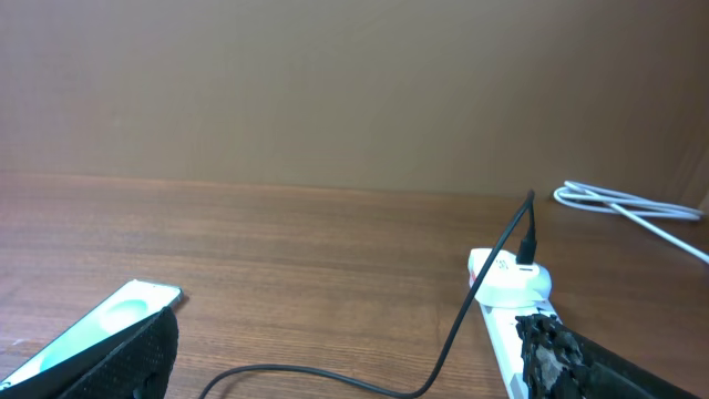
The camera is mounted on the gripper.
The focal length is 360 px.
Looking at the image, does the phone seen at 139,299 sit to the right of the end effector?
no

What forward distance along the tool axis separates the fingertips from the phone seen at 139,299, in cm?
21.2

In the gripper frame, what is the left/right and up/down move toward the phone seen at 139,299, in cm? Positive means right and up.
-21.6, -17.2

